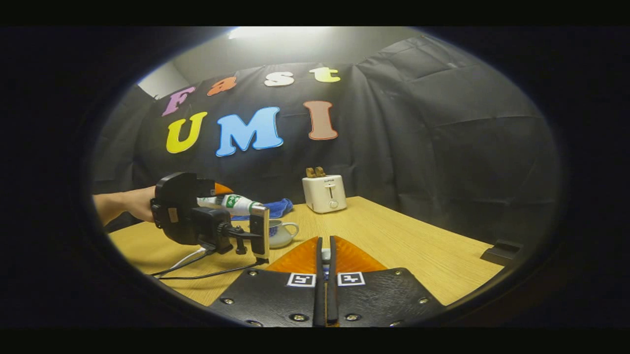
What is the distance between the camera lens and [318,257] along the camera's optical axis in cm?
9.7

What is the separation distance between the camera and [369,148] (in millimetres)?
745

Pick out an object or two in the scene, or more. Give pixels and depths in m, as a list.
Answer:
- blue cloth (278, 206): 0.617 m
- white toaster (324, 193): 0.542 m
- bare light-wood counter (393, 236): 0.280 m

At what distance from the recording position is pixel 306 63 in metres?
0.835

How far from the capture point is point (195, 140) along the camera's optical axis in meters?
0.680

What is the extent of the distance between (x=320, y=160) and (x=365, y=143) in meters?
0.255

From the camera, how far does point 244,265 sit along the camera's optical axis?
0.235 m

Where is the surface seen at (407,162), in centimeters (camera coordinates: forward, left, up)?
(59.0, -39.8, 9.2)

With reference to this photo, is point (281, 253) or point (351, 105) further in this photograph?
point (351, 105)

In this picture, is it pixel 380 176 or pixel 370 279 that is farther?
pixel 380 176

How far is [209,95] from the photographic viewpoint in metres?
0.726

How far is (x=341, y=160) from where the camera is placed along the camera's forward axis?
80.0cm

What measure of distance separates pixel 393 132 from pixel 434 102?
10.62 inches

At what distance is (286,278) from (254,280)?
1.7cm

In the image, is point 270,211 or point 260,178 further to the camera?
point 260,178

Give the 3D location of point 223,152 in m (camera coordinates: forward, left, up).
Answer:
(0.701, 0.480, 0.171)

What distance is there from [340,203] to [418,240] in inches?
13.63

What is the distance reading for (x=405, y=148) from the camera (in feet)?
1.947
